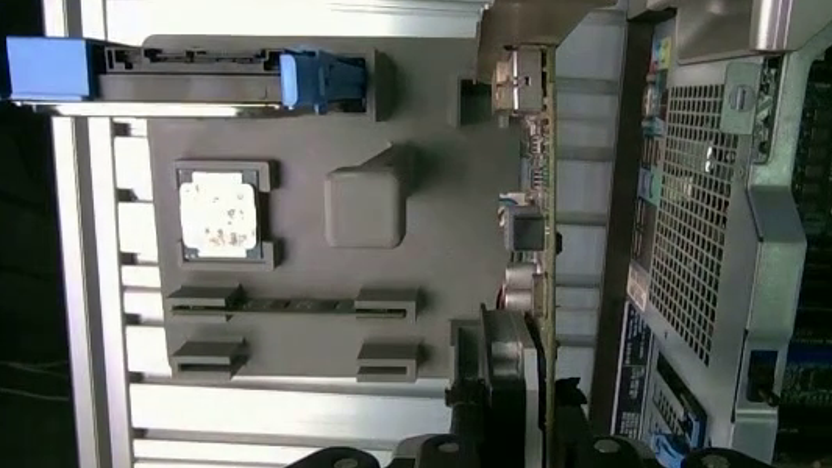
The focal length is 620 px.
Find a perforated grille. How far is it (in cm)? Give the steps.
Pixel: (701, 155)
Edges: (680, 334), (706, 85)
Apparent size = sqrt((706 - 680)**2 + (334 - 85)**2) = 250 px
Physical size ~ 11.1 cm
Distance from the camera = focal length * physical size / apparent size = 620 * 11.1 / 250 = 27.5 cm
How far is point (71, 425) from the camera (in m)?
1.323
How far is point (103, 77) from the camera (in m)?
0.210
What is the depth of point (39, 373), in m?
1.301
